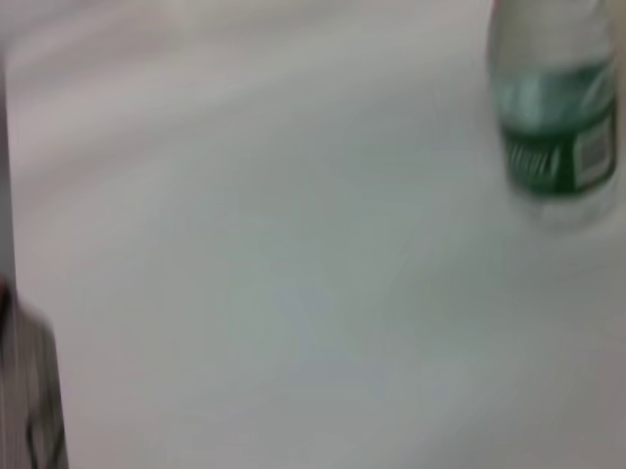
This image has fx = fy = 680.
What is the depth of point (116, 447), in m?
0.37
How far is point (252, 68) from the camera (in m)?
0.55
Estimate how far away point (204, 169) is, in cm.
49.1
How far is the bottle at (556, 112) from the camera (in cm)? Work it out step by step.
Real span ≈ 5.6 cm
Edge pixels: (497, 114), (615, 112)
Span in the image = √((615 - 497)² + (114 - 112)²) = 118 px
Distance = focal length × real span / span in the image = 680 × 5.6 / 118 = 32.3 cm
